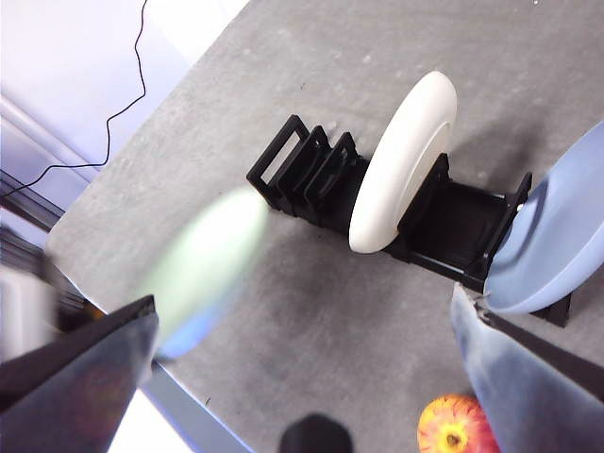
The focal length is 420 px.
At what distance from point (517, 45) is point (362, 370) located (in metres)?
0.50

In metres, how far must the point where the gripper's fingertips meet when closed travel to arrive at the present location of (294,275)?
0.42

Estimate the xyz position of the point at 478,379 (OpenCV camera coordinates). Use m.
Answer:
(0.045, 0.042, 0.115)

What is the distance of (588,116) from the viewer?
1.660 ft

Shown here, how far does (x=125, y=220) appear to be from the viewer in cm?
76.5

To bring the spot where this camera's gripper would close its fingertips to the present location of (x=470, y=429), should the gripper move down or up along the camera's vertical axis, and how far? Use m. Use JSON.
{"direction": "down", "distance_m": 0.136}

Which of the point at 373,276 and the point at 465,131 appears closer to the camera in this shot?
the point at 373,276

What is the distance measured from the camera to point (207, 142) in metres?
0.79

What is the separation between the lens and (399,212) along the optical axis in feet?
1.37

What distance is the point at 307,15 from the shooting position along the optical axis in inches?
34.39

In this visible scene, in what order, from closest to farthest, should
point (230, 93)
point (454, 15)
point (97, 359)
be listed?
point (97, 359)
point (454, 15)
point (230, 93)

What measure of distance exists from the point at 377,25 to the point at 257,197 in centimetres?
39.0

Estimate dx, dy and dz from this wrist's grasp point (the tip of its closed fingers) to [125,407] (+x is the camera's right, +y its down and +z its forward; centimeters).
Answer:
(-4.6, 1.9, -2.7)

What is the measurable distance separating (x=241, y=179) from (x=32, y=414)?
63.9 cm

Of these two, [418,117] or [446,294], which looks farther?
[446,294]

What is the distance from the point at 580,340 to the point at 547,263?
0.09 m

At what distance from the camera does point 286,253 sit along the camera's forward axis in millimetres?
581

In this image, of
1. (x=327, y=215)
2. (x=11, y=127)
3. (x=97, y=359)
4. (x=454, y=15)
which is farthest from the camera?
(x=11, y=127)

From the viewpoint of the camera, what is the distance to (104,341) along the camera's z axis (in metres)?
0.10

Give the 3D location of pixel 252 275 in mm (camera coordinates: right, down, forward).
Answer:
(-78, 69, 583)

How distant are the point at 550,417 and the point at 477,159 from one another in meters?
0.50

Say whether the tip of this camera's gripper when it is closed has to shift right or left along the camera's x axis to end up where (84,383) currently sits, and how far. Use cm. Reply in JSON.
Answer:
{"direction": "left", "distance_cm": 4.6}

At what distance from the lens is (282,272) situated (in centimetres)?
56.6

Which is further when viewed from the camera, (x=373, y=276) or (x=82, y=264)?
(x=82, y=264)

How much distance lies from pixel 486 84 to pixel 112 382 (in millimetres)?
621

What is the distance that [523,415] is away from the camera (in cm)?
9.4

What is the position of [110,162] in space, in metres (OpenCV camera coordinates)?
(-0.411, -0.129, 0.884)
